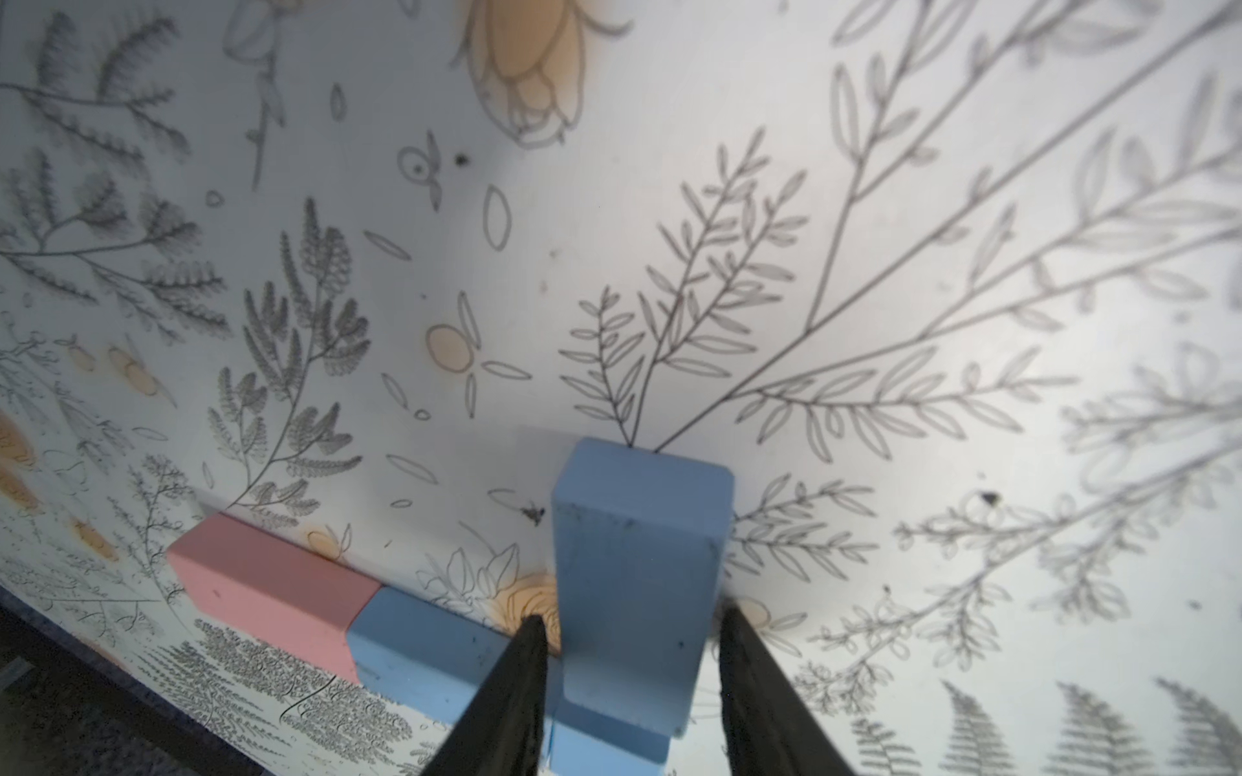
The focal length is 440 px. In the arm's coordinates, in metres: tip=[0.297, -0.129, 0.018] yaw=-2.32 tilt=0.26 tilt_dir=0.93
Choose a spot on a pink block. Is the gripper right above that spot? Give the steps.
Pink block: pixel (270, 590)
Where the gripper would land: (627, 632)
Gap right in the image ≈ -0.101 m
Gap up in the image ≈ -0.013 m, after correcting for the viewing angle (in raw pixels, the point is above the landing spot)
Image right, in the arm's axes = (cos(yaw), sin(yaw)) = (cos(-2.32), sin(-2.32)) = (-0.681, -0.732)
Image up, in the arm's axes = (-sin(yaw), cos(yaw)) = (0.732, -0.681)
Move = gap right * image right + gap up * image up = -0.101 * (-0.681, -0.732) + (-0.013) * (0.732, -0.681) = (0.059, 0.083) m
Goal = tip + move = (0.297, -0.129) + (0.059, 0.083) = (0.356, -0.046) m
Distance to move = sqrt(0.059^2 + 0.083^2) = 0.102 m
Lined up (within 0.02 m)? 0.102 >= 0.02, so no
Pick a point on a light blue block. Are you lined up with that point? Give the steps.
Light blue block: pixel (638, 571)
Where the gripper would land: (627, 632)
Gap right in the image ≈ 0.004 m
Gap up in the image ≈ 0.028 m
Image right, in the arm's axes = (cos(yaw), sin(yaw)) = (cos(-2.32), sin(-2.32)) = (-0.681, -0.732)
Image up, in the arm's axes = (-sin(yaw), cos(yaw)) = (0.732, -0.681)
Move = gap right * image right + gap up * image up = 0.004 * (-0.681, -0.732) + 0.028 * (0.732, -0.681) = (0.018, -0.022) m
Goal = tip + move = (0.297, -0.129) + (0.018, -0.022) = (0.315, -0.151) m
Distance to move = sqrt(0.018^2 + (-0.022)^2) = 0.028 m
Lined up (within 0.02 m)? 0.028 >= 0.02, so no
